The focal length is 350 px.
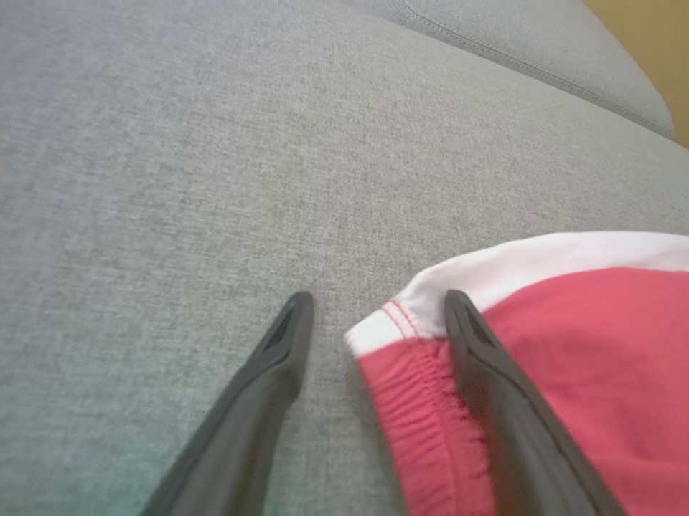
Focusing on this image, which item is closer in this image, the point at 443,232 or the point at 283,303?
the point at 283,303

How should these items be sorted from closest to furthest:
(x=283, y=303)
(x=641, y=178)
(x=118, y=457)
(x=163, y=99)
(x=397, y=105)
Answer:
(x=118, y=457)
(x=283, y=303)
(x=163, y=99)
(x=397, y=105)
(x=641, y=178)

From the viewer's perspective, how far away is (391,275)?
11.9cm

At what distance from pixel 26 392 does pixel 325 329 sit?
0.069 m

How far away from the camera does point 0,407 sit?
0.249 feet

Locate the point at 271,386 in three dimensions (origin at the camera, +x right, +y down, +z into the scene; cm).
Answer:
(-1.5, 2.7, 7.5)

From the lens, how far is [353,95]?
17.2 centimetres

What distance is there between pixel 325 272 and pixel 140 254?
51 millimetres

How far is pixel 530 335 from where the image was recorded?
10.3 cm

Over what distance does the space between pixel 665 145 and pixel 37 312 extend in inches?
17.63

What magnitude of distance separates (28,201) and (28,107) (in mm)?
40

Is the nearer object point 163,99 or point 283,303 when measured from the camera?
point 283,303

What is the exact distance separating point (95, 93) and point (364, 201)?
10.1cm

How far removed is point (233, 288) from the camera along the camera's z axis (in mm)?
102

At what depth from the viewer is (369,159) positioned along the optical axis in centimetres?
14.8

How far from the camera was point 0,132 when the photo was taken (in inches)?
4.35

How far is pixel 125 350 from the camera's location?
3.44 inches

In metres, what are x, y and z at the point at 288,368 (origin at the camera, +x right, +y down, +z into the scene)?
(-0.013, 0.025, 0.081)

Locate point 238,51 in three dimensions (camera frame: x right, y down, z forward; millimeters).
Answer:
(-48, -94, 167)

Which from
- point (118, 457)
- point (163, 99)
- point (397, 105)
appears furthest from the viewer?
point (397, 105)

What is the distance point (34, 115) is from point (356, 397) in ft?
0.436

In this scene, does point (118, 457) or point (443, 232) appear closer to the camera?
point (118, 457)

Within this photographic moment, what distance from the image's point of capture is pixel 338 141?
0.149 metres
